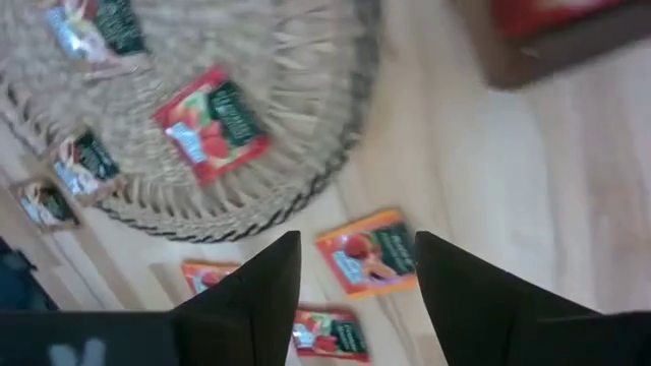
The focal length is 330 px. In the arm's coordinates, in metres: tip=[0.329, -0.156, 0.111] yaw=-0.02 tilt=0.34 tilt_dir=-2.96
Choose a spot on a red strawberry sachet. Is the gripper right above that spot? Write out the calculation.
Red strawberry sachet: pixel (206, 120)
Going straight down, the gripper lands at: (404, 142)
Error right in the picture ≈ -0.138 m
Error up in the picture ≈ 0.006 m
Picture right, in the arm's axes = (cos(yaw), sin(yaw)) = (cos(-0.02), sin(-0.02)) = (1.000, -0.020)
Picture up, in the arm's axes = (-sin(yaw), cos(yaw)) = (0.020, 1.000)
Move = error right × picture right + error up × picture up = -0.138 × (1.000, -0.020) + 0.006 × (0.020, 1.000) = (-0.138, 0.009) m
Goal = tip + move = (0.329, -0.156) + (-0.138, 0.009) = (0.191, -0.147) m
Length of the move = √((-0.138)² + 0.009²) = 0.138 m
Lined up (within 0.02 m)? 0.138 ≥ 0.02, so no
